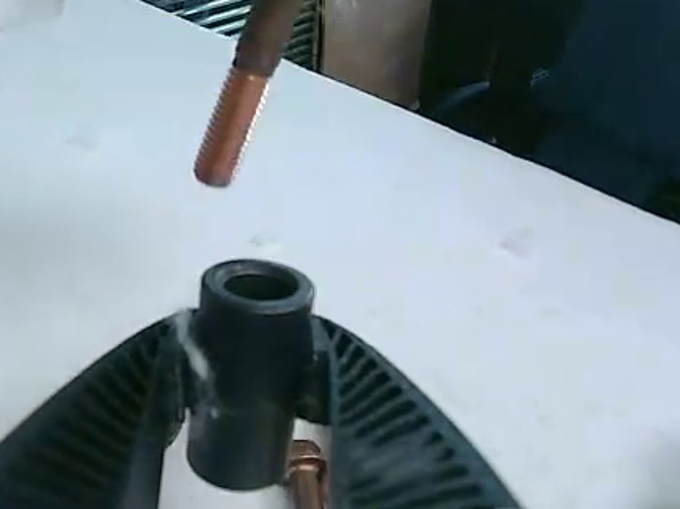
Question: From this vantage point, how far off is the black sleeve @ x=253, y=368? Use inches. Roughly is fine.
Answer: I'd estimate 5 inches.

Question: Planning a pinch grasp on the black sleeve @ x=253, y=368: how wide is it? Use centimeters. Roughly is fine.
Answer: It's about 2 centimeters across.

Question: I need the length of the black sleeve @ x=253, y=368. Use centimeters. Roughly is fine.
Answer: About 4 centimeters.

